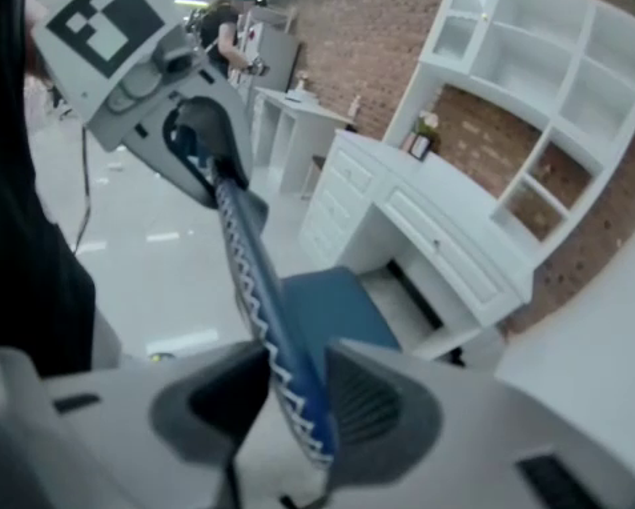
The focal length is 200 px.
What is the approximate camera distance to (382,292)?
1.33m

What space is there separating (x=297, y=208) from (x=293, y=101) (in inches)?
38.03

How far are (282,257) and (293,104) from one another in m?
1.22

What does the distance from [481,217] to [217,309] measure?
3.992ft

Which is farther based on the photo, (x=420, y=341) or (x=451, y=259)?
(x=420, y=341)

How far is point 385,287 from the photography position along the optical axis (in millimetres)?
1374

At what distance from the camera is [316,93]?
1771 millimetres

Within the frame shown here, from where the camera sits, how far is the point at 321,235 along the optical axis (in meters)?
1.13

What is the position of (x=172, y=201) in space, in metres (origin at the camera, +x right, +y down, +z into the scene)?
(-1.018, -0.363, 1.157)

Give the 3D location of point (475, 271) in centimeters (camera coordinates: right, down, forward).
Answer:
(47.0, 5.4, 50.5)

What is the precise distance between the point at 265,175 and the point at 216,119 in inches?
73.02

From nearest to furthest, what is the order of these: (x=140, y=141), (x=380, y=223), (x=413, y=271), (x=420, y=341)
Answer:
(x=140, y=141)
(x=380, y=223)
(x=420, y=341)
(x=413, y=271)

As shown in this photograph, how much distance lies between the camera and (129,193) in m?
1.05

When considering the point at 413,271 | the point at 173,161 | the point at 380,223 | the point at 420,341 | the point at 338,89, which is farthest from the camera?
the point at 338,89

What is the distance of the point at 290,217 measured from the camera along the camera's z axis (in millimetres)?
1494

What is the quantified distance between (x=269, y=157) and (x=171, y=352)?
2.07 metres

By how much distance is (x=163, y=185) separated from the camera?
4.015 ft

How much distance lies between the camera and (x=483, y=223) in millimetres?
652

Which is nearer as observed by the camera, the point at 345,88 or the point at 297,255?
the point at 297,255

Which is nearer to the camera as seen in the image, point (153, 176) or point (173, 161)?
point (173, 161)

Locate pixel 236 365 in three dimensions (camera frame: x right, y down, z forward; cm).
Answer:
(-3.5, 4.9, 7.6)

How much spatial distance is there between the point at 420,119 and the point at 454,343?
1176 mm

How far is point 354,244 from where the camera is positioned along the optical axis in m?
1.00
